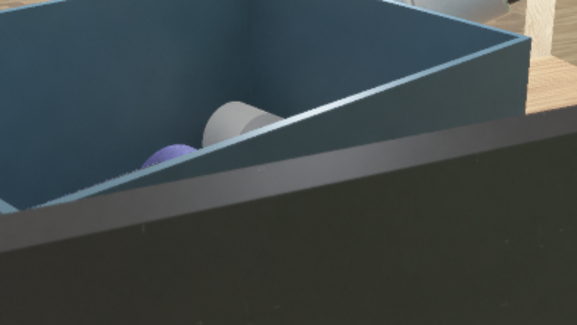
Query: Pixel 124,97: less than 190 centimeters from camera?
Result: yes
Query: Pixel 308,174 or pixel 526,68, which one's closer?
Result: pixel 308,174
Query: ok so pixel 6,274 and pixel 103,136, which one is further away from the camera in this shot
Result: pixel 103,136
